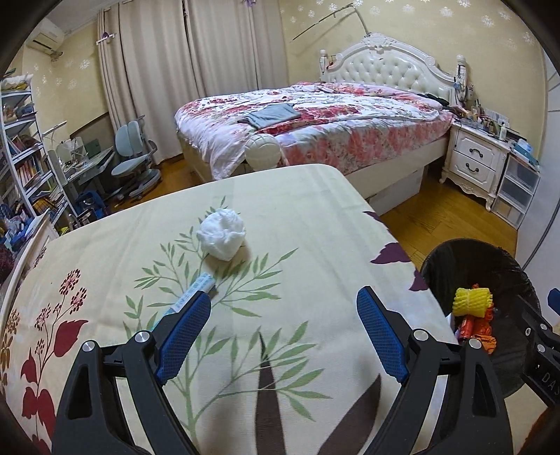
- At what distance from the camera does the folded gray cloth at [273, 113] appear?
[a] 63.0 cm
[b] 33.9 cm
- a
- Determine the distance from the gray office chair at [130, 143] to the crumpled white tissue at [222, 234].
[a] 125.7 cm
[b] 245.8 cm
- b
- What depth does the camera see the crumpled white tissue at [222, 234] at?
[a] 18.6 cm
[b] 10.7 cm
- a
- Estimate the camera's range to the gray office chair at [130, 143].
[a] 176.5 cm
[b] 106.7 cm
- a
